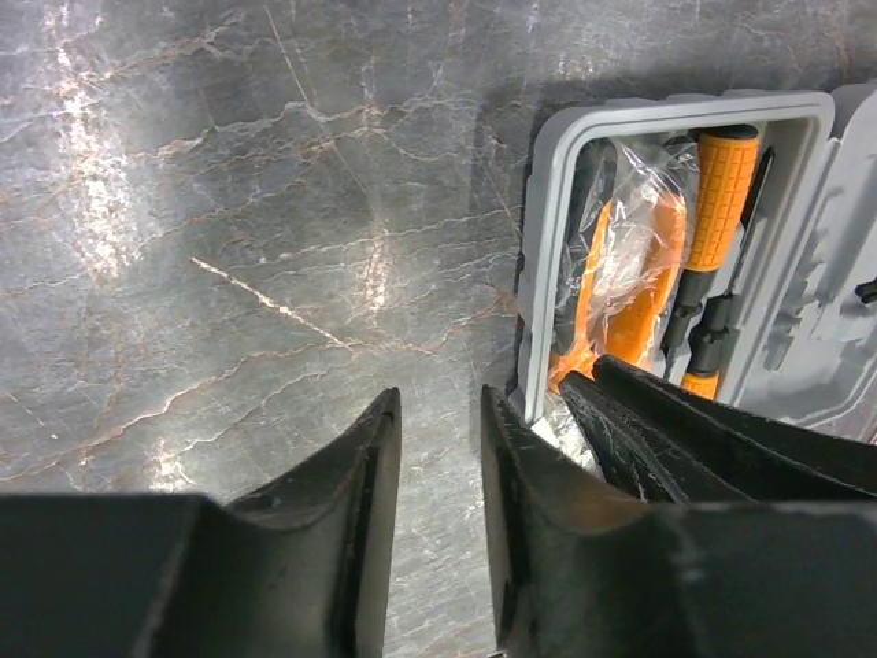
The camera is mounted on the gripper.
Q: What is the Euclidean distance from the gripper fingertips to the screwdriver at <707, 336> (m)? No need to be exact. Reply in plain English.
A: It's 0.16 meters.
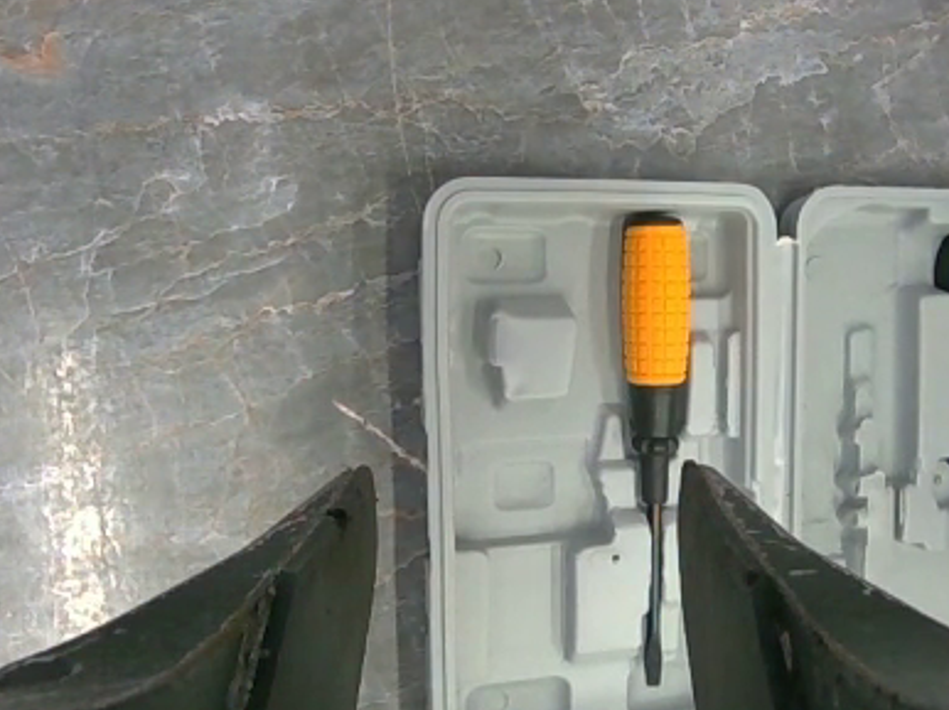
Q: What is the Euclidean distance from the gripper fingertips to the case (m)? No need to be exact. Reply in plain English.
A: It's 0.24 meters.
